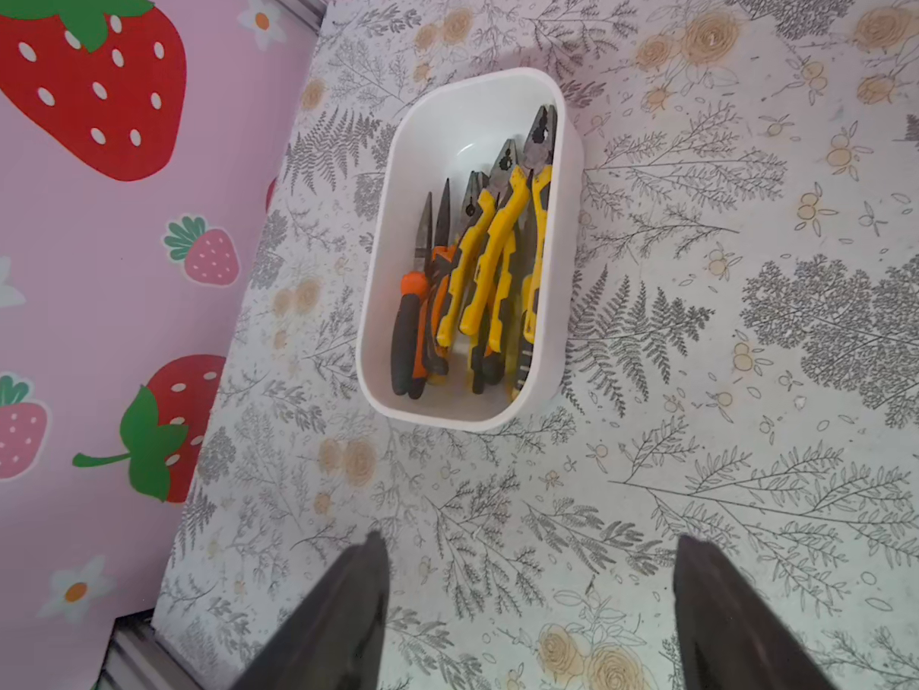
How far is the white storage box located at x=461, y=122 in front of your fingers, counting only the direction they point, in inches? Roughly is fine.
16 in
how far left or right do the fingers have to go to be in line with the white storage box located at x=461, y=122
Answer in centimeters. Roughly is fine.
6 cm to the left
